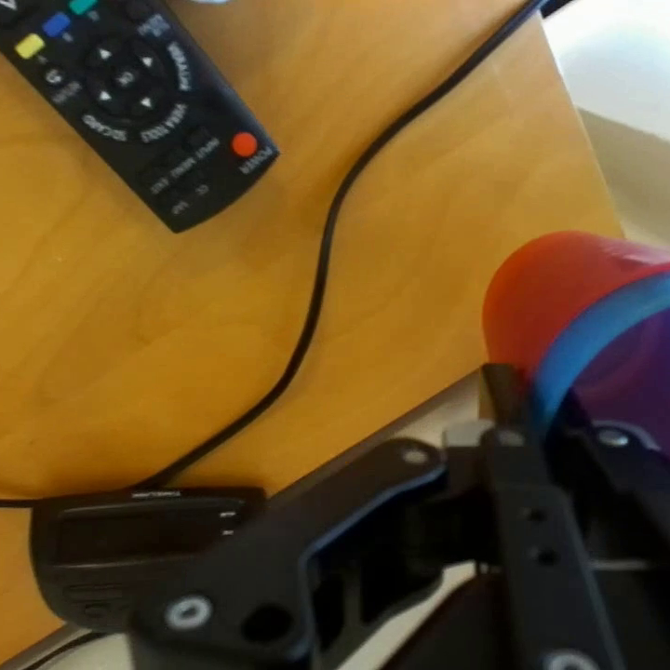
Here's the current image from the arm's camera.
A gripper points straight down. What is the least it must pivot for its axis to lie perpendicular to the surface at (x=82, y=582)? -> 2°.
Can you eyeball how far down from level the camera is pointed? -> 61°.
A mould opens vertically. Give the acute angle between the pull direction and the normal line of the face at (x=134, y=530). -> 58°.
